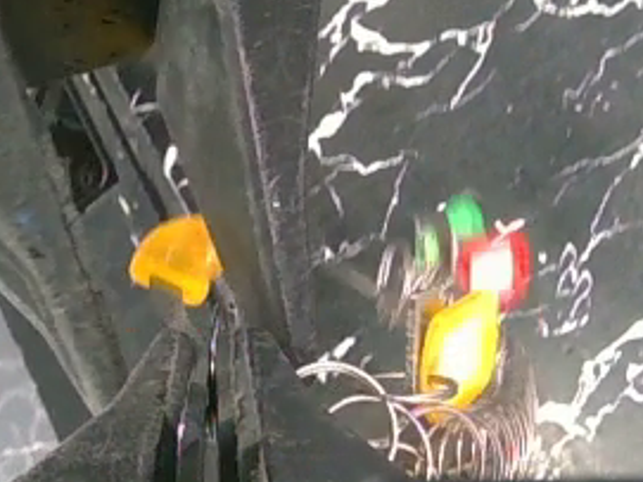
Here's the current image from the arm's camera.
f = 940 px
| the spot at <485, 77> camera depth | 16.8 in |
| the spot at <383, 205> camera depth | 17.4 in |
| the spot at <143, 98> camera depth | 20.0 in |
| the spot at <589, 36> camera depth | 16.1 in |
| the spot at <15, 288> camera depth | 6.8 in |
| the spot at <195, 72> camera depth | 6.5 in |
